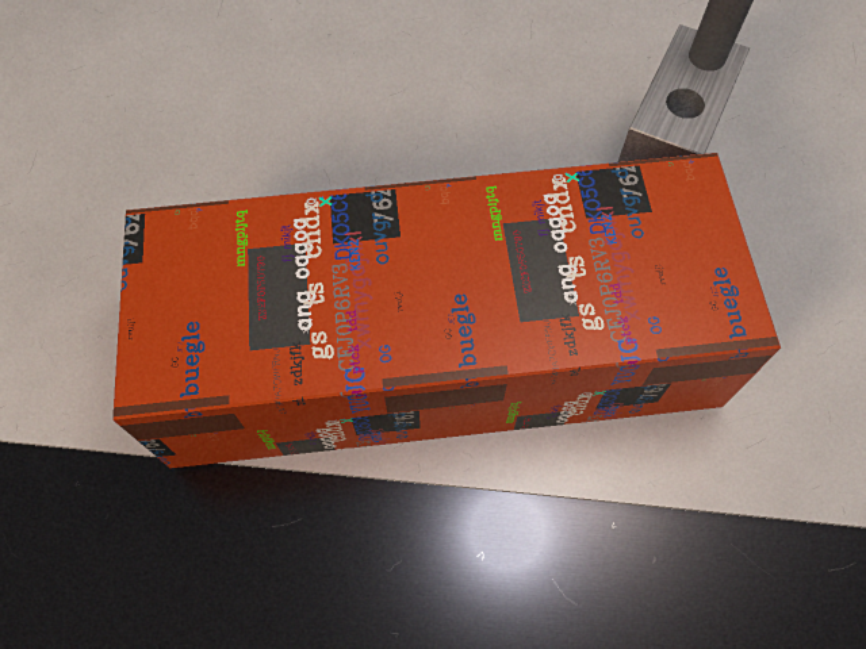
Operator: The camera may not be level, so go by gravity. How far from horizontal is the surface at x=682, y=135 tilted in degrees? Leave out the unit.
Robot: 0
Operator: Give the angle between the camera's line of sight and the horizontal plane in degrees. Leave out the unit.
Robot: 65
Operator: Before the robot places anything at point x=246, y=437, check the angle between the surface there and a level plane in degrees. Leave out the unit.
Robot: 90
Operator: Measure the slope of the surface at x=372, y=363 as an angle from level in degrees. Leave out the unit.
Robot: 0
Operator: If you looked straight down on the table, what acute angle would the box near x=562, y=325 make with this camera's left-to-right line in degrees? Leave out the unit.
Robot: 6
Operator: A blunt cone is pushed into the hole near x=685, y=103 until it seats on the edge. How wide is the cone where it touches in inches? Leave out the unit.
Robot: 0.6
